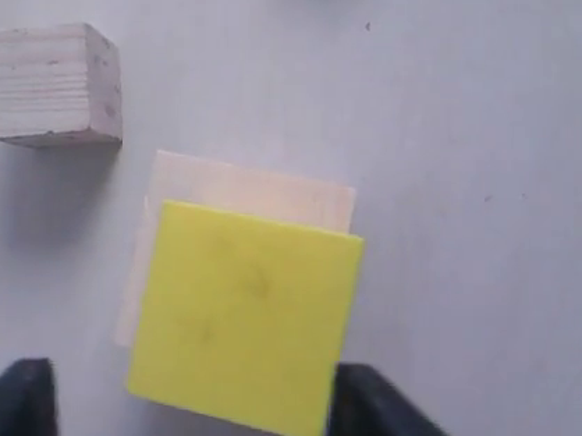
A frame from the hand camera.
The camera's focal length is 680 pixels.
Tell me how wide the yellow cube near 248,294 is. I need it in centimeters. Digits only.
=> 5.8
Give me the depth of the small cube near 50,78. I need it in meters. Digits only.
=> 0.303
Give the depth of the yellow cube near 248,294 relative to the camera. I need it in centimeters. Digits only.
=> 19.5
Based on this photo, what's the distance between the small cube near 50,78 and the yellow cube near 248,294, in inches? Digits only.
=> 6.2
